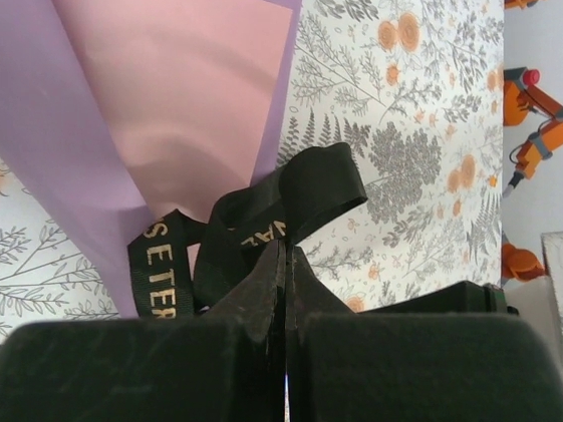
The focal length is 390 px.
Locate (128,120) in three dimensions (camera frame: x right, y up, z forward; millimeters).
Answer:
(-72, 43, 185)

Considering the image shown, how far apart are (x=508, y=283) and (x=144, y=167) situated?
726 mm

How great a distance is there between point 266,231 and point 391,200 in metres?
0.286

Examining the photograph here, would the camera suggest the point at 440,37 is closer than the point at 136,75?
No

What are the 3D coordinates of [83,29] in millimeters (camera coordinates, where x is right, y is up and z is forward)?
(-84, 77, 164)

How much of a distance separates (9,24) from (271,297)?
0.444 ft

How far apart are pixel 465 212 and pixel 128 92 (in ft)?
1.609

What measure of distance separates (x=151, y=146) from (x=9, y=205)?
8.2 cm

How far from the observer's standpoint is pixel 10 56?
0.141m

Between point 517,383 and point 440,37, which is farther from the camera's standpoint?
point 440,37

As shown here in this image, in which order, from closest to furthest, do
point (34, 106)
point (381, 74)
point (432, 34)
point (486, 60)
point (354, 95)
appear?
point (34, 106) < point (354, 95) < point (381, 74) < point (432, 34) < point (486, 60)

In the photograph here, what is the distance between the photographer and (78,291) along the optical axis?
8.95 inches

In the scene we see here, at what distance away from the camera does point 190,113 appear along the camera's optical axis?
0.619 feet

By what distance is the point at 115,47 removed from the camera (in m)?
0.171

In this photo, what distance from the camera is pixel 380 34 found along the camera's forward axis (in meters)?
0.381

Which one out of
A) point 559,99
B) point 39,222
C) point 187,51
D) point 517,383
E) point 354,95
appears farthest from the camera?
point 559,99

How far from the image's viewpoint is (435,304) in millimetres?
193

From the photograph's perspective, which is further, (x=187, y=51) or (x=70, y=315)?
(x=70, y=315)

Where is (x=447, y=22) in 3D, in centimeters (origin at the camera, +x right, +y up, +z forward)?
(19.8, 22.6, 46.0)

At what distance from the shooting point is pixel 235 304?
0.091 metres

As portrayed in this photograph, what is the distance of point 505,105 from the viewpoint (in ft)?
2.148

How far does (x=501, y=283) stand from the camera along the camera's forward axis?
0.721 metres

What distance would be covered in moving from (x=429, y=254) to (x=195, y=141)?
1.252 feet
